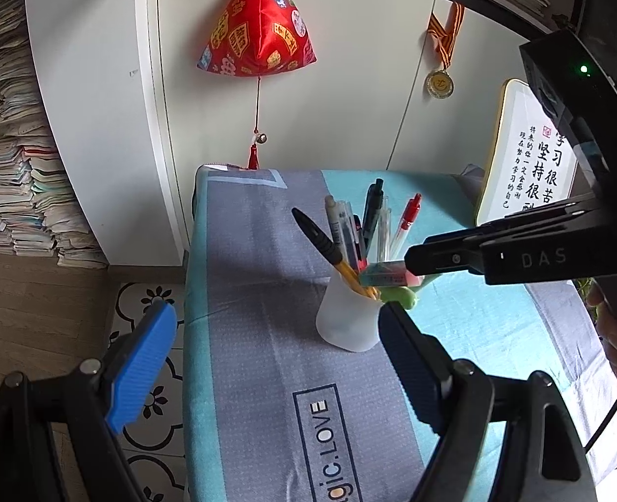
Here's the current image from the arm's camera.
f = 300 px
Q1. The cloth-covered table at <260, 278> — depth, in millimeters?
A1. approx. 311 mm

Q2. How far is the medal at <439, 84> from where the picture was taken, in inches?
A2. approx. 21.6 in

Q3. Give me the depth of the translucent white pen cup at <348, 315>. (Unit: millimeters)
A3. approx. 227 mm

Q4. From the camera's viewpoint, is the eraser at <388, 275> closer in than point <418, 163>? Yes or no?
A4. yes

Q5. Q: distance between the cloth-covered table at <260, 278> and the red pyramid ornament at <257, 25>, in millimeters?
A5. approx. 329 mm

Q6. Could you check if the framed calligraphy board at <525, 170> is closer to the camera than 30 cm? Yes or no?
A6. no

